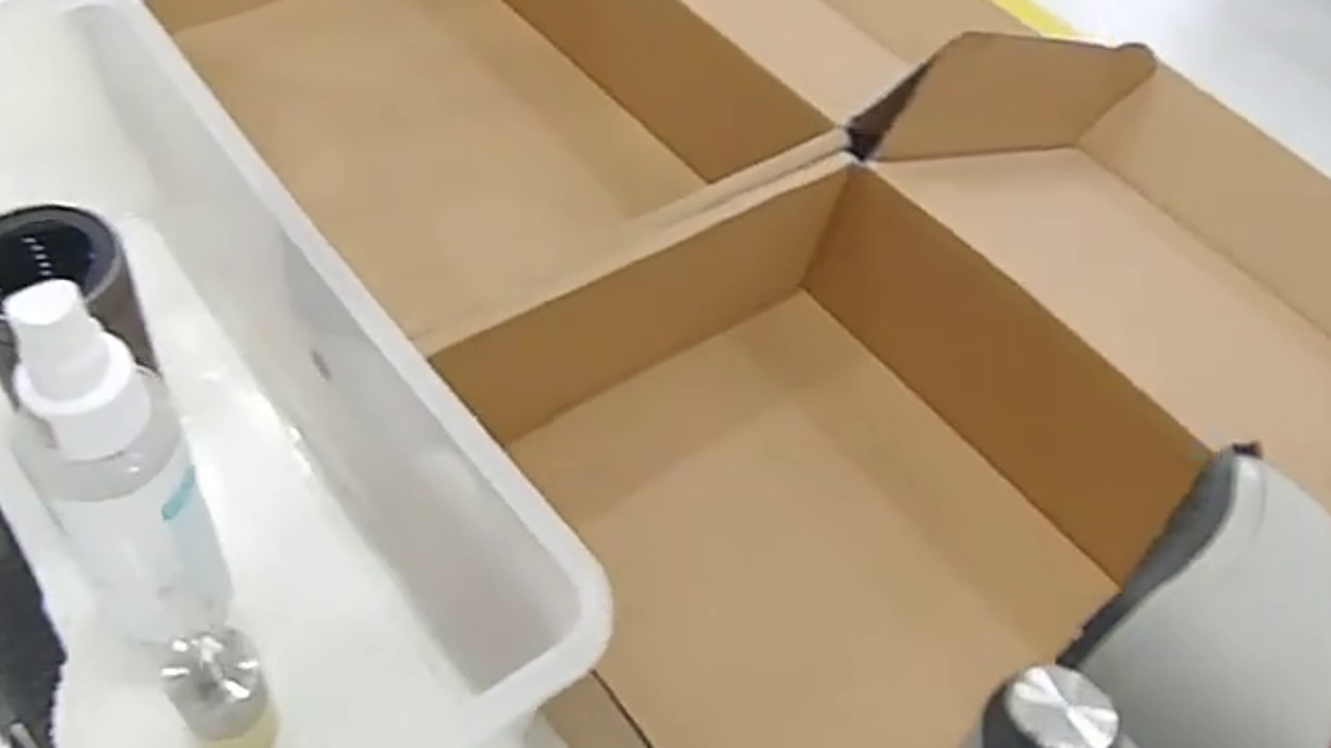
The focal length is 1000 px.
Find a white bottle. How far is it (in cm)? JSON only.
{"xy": [118, 479], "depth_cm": 24.3}
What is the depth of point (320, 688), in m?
0.31
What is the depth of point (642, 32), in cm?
46.1
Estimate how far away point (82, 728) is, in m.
0.30
